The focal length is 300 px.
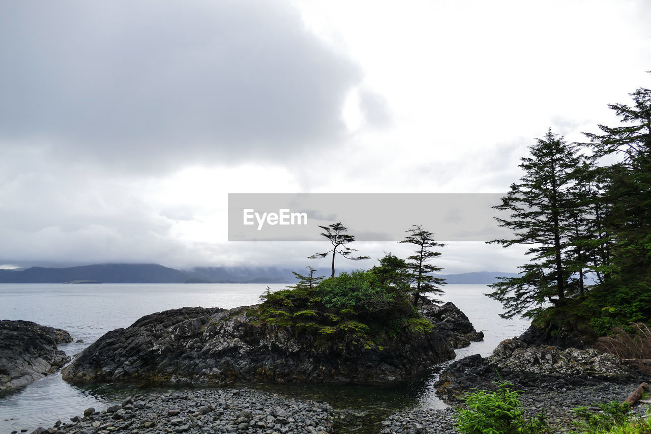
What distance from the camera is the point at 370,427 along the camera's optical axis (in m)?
14.1

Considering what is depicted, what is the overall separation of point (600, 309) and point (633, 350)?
375 centimetres

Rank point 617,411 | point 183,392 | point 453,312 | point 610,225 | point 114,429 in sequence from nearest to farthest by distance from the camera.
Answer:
point 617,411, point 114,429, point 183,392, point 610,225, point 453,312

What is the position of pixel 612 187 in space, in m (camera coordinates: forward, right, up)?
(22.78, 21.83, 2.21)

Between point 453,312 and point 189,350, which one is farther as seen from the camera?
point 453,312

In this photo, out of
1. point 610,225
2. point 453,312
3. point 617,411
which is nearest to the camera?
point 617,411

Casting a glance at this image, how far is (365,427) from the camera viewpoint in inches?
555

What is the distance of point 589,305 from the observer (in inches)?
842

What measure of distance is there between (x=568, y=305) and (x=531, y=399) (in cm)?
1164

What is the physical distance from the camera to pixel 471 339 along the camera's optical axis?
145 ft

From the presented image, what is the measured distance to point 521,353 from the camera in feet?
64.1

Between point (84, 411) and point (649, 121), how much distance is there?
41.5 m

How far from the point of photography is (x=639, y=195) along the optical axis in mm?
21641

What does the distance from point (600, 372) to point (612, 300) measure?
6.75m

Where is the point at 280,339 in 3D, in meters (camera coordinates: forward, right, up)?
(24.22, -3.65, -9.89)

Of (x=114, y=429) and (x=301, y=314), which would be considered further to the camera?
(x=301, y=314)

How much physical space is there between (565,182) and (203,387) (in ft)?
104

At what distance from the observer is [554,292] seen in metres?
23.9

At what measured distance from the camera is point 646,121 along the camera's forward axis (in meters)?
22.5

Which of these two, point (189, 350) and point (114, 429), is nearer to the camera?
point (114, 429)

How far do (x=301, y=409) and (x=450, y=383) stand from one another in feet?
34.6

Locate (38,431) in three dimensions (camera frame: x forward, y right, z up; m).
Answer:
(13.29, -12.74, -9.52)

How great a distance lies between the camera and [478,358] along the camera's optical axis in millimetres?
21859
